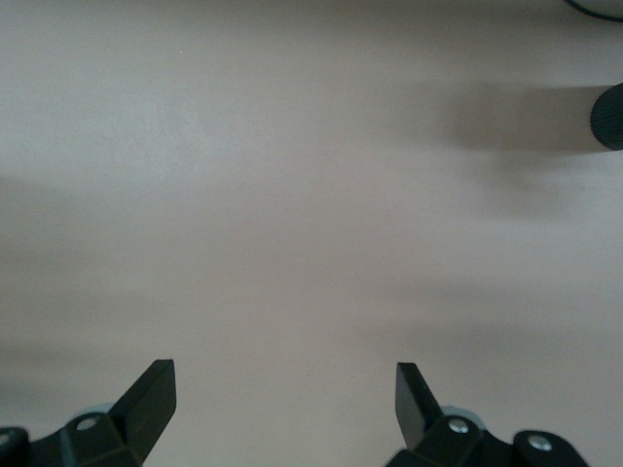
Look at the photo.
Prompt: If I'm looking through this camera, how far away is the surface at <153, 121>?
Response: About 56.8 cm.

Prompt: Who's farther from the camera here, the surface at <469, 68> or the surface at <398, 416>?
Response: I think the surface at <469, 68>.

Prompt: I want the one farther from the camera, the surface at <40, 452> or the surface at <167, 184>.
Response: That would be the surface at <167, 184>.

Prompt: Distance between the surface at <153, 121> and the surface at <274, 42> please
Response: Around 21.7 cm, point to point.

Prompt: How far into the scene is the surface at <436, 281>, counting from the camera?
Response: That's 59.0 cm.

Prompt: The surface at <436, 281> and the surface at <398, 416>: distance?
Response: About 47.1 cm.

Prompt: At what distance from the camera does the surface at <274, 42> appear?
Response: 55.3 cm, roughly.

